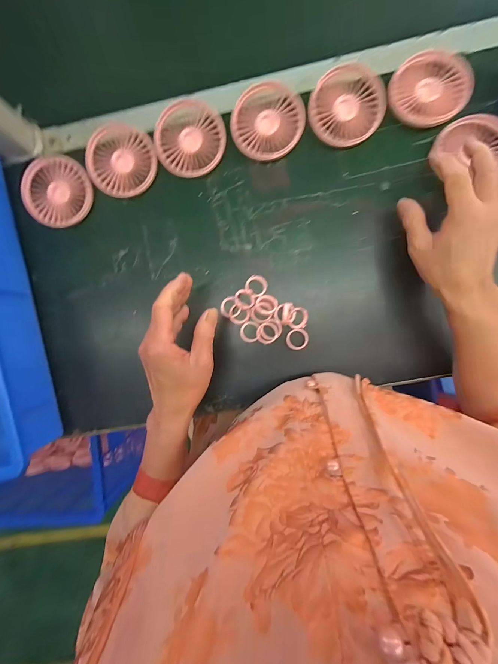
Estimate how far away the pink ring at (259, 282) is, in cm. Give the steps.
Edges: (246, 281), (266, 292)
Actual size ≈ 3.1 cm
Size in pixels = √((266 - 246)² + (292 - 281)²) = 23 px
Focal length ≈ 250 px
Distance = focal length · actual size / size in pixels = 250 · 3.1 / 23 = 33.7 cm
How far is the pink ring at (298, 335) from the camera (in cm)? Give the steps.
Edges: (285, 339), (308, 339)
Actual size ≈ 3.1 cm
Size in pixels = 308 - 285 = 23 px
Distance = focal length · actual size / size in pixels = 250 · 3.1 / 23 = 33.7 cm
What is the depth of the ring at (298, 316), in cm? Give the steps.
Edges: (298, 306), (298, 328)
Actual size ≈ 2.9 cm
Size in pixels = 328 - 306 = 22 px
Distance = focal length · actual size / size in pixels = 250 · 2.9 / 22 = 33.0 cm
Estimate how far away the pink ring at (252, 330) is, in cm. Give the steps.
Edges: (249, 321), (249, 343)
Actual size ≈ 3.0 cm
Size in pixels = 343 - 321 = 22 px
Distance = focal length · actual size / size in pixels = 250 · 3.0 / 22 = 34.1 cm
